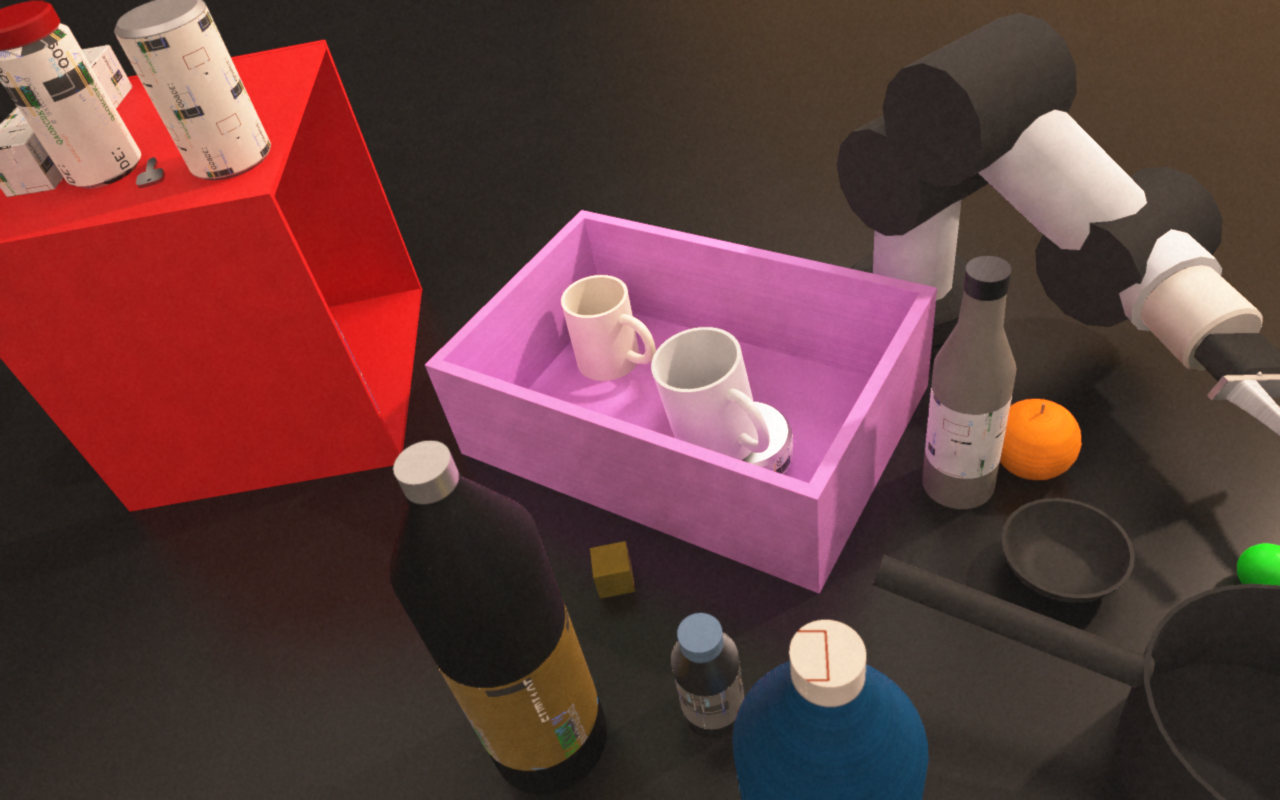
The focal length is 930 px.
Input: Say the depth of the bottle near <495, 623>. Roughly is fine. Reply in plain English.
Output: Maybe 20 inches.
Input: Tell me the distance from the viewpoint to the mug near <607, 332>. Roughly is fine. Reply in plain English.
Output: Somewhere near 36 inches.
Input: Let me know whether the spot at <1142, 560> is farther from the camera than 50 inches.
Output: Nope.
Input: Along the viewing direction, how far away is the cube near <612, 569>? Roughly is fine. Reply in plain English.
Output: 30 inches.
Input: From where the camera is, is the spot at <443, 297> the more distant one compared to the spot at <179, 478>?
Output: Yep.
